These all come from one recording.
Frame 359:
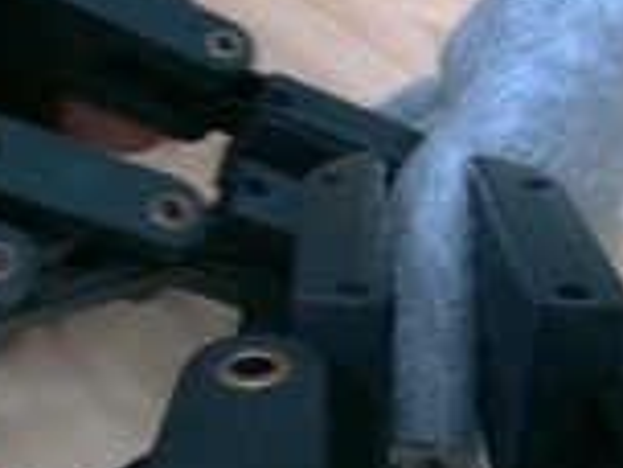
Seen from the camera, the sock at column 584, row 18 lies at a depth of 99 mm.
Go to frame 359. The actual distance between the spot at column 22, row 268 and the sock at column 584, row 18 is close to 72 mm.
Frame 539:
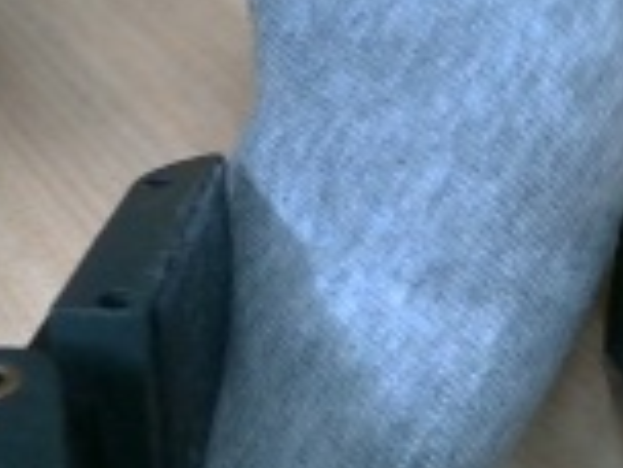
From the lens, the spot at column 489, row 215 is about 77 mm away.
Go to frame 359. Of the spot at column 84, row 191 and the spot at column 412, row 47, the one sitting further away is the spot at column 412, row 47.
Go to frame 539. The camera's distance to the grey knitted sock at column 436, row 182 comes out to 77 mm.
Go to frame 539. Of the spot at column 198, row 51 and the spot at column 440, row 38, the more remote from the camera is the spot at column 198, row 51.
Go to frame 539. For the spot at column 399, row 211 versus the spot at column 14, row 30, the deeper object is the spot at column 14, row 30.
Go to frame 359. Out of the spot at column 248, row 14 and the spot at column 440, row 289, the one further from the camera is the spot at column 248, row 14.
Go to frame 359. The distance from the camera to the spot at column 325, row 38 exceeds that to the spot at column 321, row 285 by 121 mm.
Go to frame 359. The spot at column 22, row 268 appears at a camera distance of 107 mm.
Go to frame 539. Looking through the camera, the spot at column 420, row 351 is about 78 mm away.
